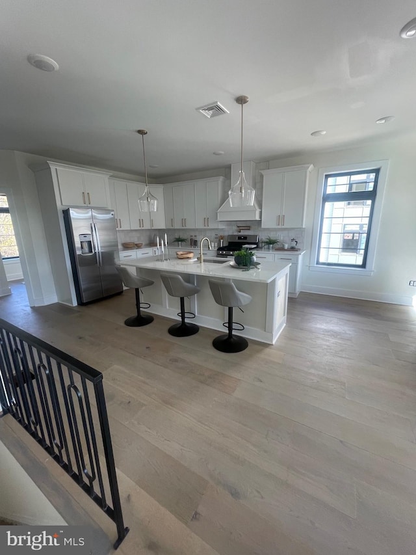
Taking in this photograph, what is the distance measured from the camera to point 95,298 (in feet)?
14.6

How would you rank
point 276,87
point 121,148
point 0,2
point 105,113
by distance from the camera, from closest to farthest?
point 0,2, point 276,87, point 105,113, point 121,148

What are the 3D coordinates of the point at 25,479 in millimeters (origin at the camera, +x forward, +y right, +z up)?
(1366, -1128, -1242)

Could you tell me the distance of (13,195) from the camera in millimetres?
3844

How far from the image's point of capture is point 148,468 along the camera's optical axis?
57.0 inches

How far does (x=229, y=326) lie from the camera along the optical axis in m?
2.82

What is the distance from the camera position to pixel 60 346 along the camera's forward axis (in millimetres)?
2859

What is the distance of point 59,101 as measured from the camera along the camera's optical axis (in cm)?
227

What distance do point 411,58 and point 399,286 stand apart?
3545mm

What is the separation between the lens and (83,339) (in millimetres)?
3021

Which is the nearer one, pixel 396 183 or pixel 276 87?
pixel 276 87

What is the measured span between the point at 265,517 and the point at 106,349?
2300mm

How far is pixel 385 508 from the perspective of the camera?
4.01 feet

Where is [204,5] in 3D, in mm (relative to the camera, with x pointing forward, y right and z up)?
(1319, -21, 1617)

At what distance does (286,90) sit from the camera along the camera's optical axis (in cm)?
220

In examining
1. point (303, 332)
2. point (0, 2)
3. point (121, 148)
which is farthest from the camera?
point (121, 148)

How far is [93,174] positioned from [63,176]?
0.59 meters

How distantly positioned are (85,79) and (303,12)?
1.76 metres

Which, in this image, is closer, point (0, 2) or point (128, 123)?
point (0, 2)

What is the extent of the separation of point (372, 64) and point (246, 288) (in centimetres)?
236

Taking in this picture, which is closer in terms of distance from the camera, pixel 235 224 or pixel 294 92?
pixel 294 92

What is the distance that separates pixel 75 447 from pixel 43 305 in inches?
161

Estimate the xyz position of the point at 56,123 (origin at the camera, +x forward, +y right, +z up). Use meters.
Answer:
(2.78, -1.90, 1.92)
